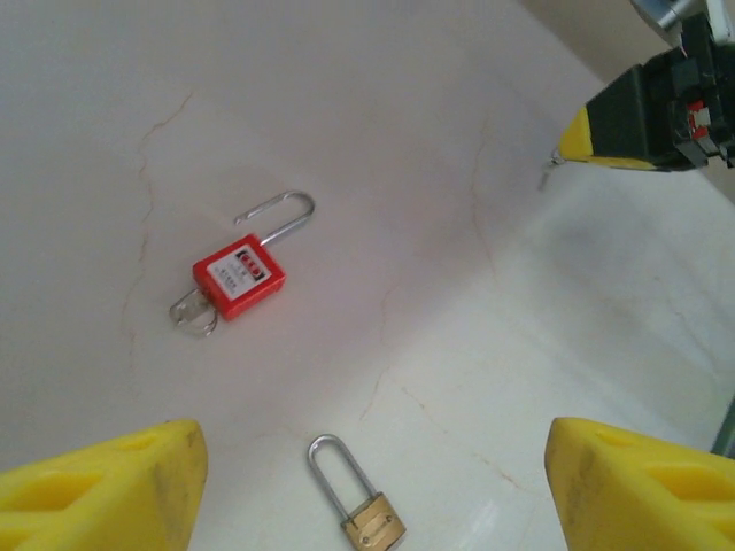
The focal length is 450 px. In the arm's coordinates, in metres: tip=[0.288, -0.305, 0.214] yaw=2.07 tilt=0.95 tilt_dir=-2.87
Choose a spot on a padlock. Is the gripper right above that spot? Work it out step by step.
Padlock: pixel (373, 528)
Spot straight below the gripper: (274, 480)
Gap right in the image ≈ 0.058 m
Gap up in the image ≈ -0.025 m
Image right, in the arm's axes = (cos(yaw), sin(yaw)) = (cos(2.07), sin(2.07)) = (-0.479, 0.878)
Image up, in the arm's axes = (-sin(yaw), cos(yaw)) = (-0.878, -0.479)
Move = gap right × image right + gap up × image up = 0.058 × (-0.479, 0.878) + (-0.025) × (-0.878, -0.479) = (-0.006, 0.063) m
New position = tip + move = (0.288, -0.305) + (-0.006, 0.063) = (0.282, -0.242) m
Distance to move = √((-0.006)² + 0.063²) = 0.063 m
Lined up (within 0.02 m)? 0.063 ≥ 0.02, so no
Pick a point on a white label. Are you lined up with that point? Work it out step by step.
White label: pixel (238, 272)
Spot straight below the gripper: (274, 480)
Gap right in the image ≈ -0.036 m
Gap up in the image ≈ 0.119 m
Image right, in the arm's axes = (cos(yaw), sin(yaw)) = (cos(2.07), sin(2.07)) = (-0.479, 0.878)
Image up, in the arm's axes = (-sin(yaw), cos(yaw)) = (-0.878, -0.479)
Move = gap right × image right + gap up × image up = -0.036 × (-0.479, 0.878) + 0.119 × (-0.878, -0.479) = (-0.087, -0.089) m
New position = tip + move = (0.288, -0.305) + (-0.087, -0.089) = (0.201, -0.394) m
Distance to move = √((-0.087)² + (-0.089)²) = 0.124 m
Lined up (within 0.02 m)? 0.124 ≥ 0.02, so no
